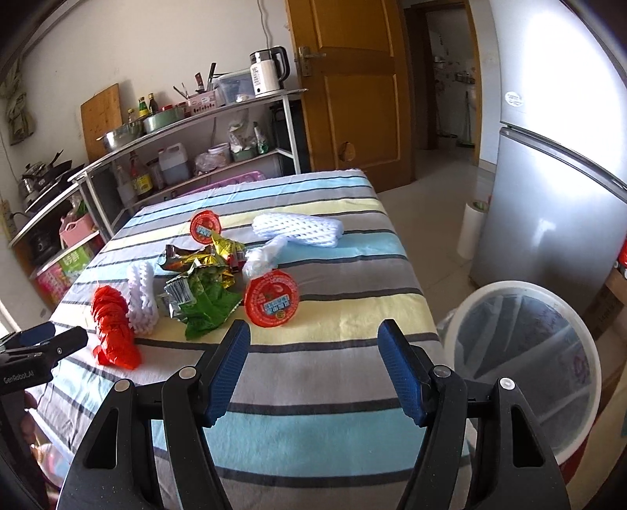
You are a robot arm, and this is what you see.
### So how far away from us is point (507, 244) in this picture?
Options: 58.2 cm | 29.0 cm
58.2 cm

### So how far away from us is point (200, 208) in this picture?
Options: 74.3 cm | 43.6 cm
43.6 cm

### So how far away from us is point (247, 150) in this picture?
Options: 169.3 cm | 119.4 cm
119.4 cm

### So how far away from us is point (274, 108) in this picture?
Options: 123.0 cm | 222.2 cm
123.0 cm

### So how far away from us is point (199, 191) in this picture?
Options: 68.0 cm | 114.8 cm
114.8 cm

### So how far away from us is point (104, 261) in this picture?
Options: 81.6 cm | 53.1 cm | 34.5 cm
34.5 cm

